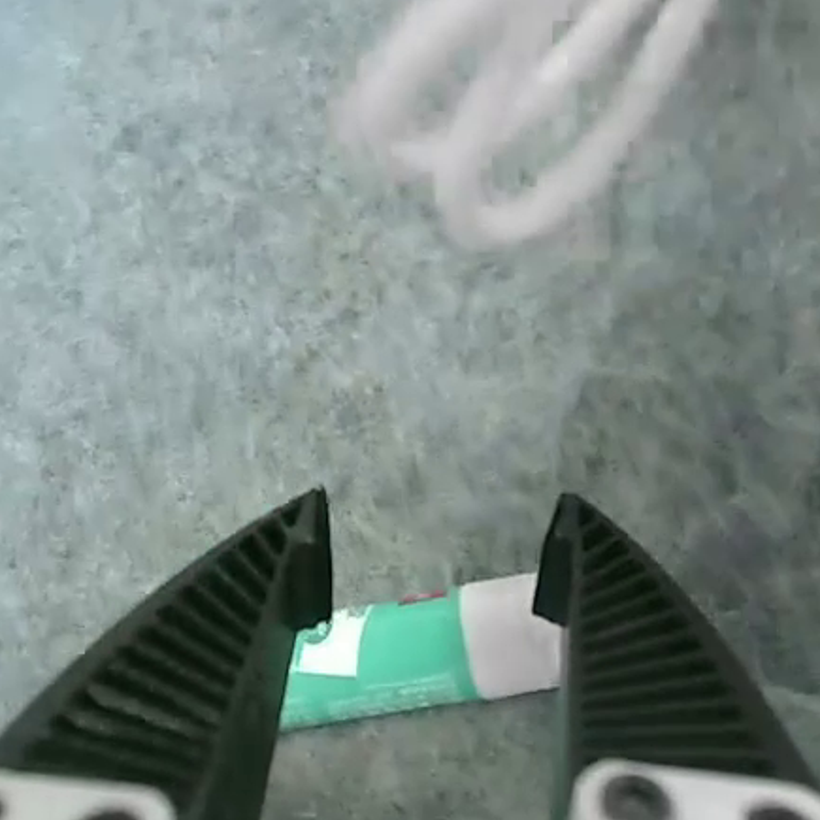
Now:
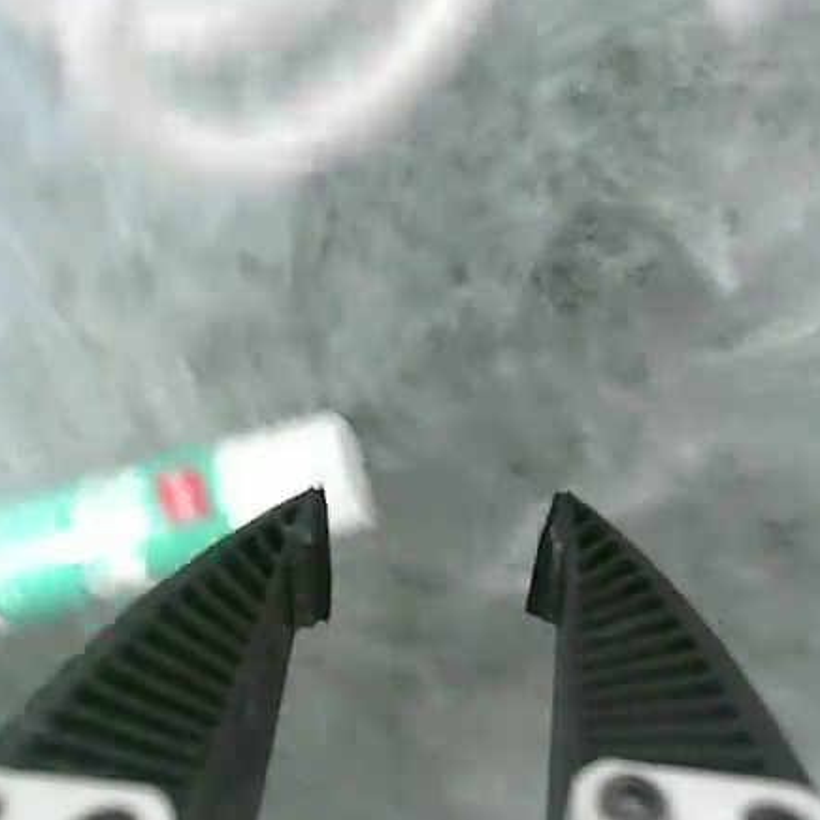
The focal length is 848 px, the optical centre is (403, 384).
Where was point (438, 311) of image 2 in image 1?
[701, 519]
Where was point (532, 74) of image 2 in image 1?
[787, 306]
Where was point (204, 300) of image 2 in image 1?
[467, 500]
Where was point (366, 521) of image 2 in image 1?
hidden
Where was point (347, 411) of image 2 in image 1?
hidden
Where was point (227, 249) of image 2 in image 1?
[491, 454]
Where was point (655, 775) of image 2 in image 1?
on the gripper
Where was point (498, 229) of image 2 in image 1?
[761, 441]
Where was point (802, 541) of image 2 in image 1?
out of view
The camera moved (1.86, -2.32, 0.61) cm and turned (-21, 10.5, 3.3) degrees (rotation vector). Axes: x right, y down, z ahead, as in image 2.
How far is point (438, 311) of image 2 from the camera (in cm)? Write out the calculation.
Match in image 1: (701, 519)
Lens distortion: small
Corrected for the turn = (701, 519) rotated by (21, -10.5, -3.3) degrees = (534, 192)
Shift in y = 192 − 311 = -119 px
Pixels from centre = 192 − 384 = -192 px
Depth = (focal length × move down − pixels from centre × move ahead) ÷ shift = (848 × (-2.32) − (-192) × 0.61) ÷ (-119) = (-1967.36 − (-117.12)) ÷ (-119) = -1850.24 ÷ (-119) = 15.5 cm
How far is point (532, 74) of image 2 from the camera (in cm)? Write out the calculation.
Match in image 1: (787, 306)
Lens distortion: small
Corrected for the turn = (787, 306) rotated by (21, -10.5, -3.3) degrees = (627, -37)
Shift in y = -37 − 74 = -111 px
Pixels from centre = -37 − 384 = -421 px
Depth = (focal length × move down − pixels from centre × move ahead) ÷ shift = (848 × (-2.32) − (-421) × 0.61) ÷ (-111) = (-1967.36 − (-256.81)) ÷ (-111) = -1710.55 ÷ (-111) = 15.4 cm
